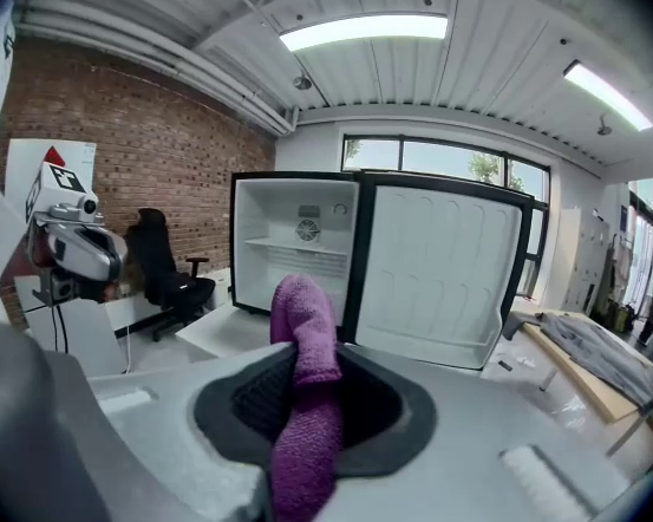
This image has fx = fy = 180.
Seen from the camera, pixel (221, 235) lies at a depth of 206 centimetres.
Looking through the camera, pixel (381, 203) is about 37 centimetres away.
From the viewpoint of this photo, pixel (214, 229) is 194 centimetres away.
In this image, the depth of pixel (150, 259) is roughly 105 centimetres.
